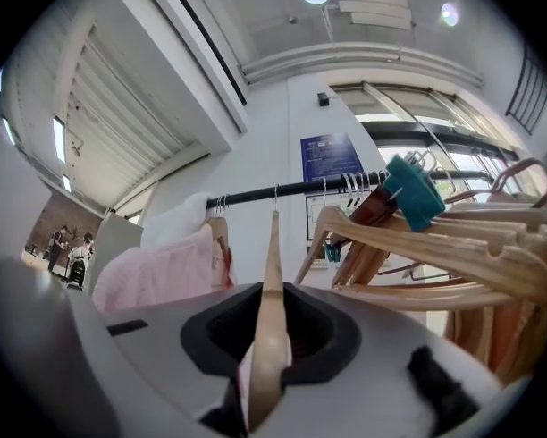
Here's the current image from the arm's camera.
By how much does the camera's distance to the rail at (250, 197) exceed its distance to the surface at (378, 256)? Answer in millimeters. Roughly 107 mm.
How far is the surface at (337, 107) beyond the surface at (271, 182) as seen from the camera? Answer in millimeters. Roughly 138 mm.
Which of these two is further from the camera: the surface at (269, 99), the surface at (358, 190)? The surface at (269, 99).
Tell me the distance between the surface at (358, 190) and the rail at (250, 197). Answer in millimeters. Roughly 222 mm.
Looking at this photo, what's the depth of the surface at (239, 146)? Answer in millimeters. Roughly 1093 mm.
